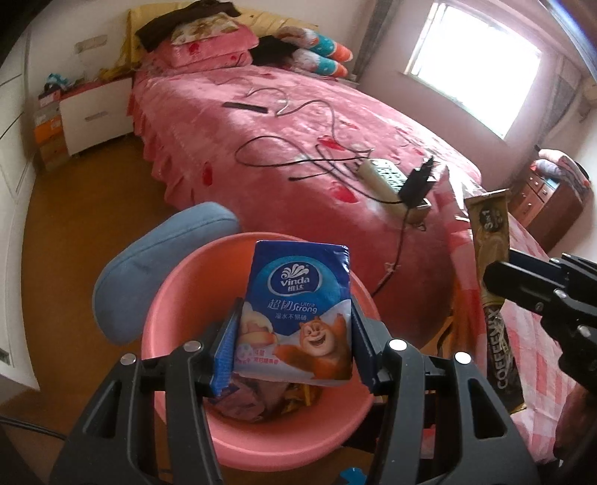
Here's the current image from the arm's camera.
> What's the 3D distance the blue stool at x=127, y=285 to the power strip at x=380, y=174?
46.8 cm
> Measure how far the blue tissue pack at x=293, y=335 and the pink plastic bin at x=197, y=295 are from each other.
14.8 cm
> narrower than 3 cm, the blue tissue pack at x=293, y=335? (yes/no)
No
> the power strip at x=380, y=174 vs the blue tissue pack at x=293, y=335, which is further away
The power strip
